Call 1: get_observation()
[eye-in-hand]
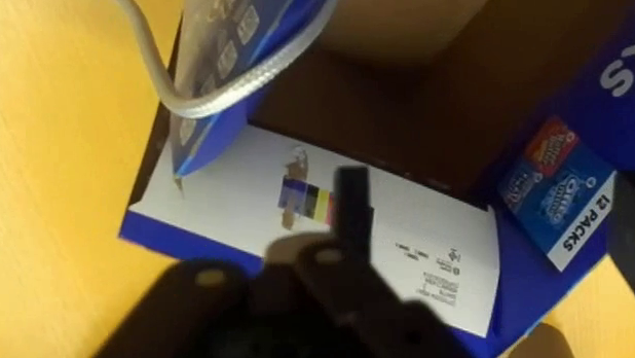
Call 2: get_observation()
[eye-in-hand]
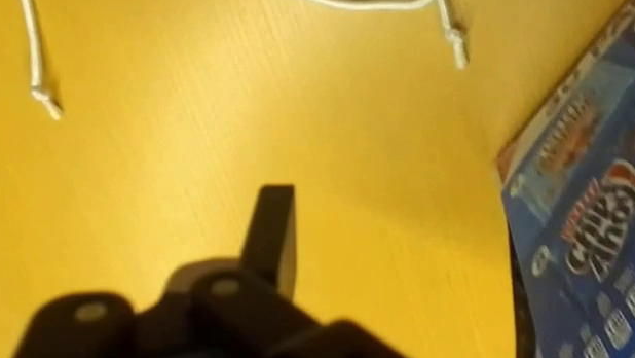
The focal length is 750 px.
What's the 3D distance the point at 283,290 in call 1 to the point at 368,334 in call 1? About 3.0 centimetres.
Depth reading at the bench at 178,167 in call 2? Around 54.1 centimetres.
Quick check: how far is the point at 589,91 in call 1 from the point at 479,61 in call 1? About 11.7 centimetres.
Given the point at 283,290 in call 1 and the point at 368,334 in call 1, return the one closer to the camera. The point at 368,334 in call 1 is closest.
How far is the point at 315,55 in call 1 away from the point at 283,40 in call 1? Straight line: 22.9 centimetres.
